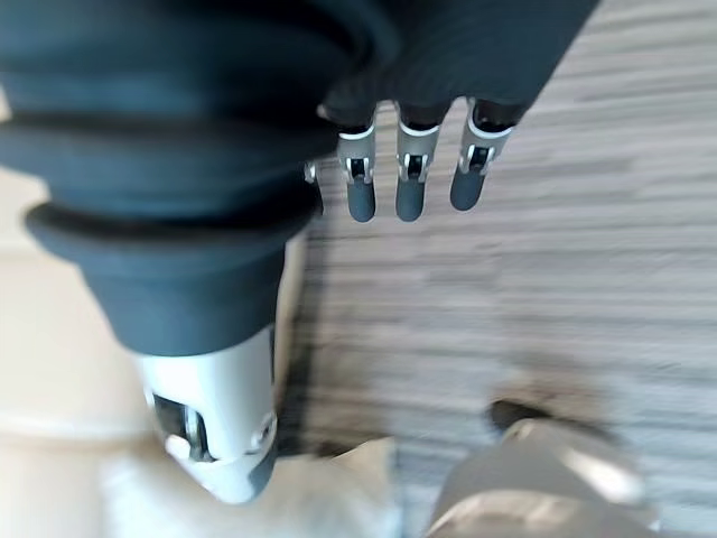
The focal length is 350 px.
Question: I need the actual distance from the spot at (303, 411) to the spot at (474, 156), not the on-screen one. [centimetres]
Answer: 60.7

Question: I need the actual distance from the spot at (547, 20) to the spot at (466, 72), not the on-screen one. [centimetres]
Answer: 1.4

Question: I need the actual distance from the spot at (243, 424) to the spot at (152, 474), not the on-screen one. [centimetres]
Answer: 30.1

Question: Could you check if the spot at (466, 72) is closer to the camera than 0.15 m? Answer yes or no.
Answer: yes

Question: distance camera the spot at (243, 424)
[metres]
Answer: 0.085

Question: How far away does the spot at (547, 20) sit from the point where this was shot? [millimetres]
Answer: 58

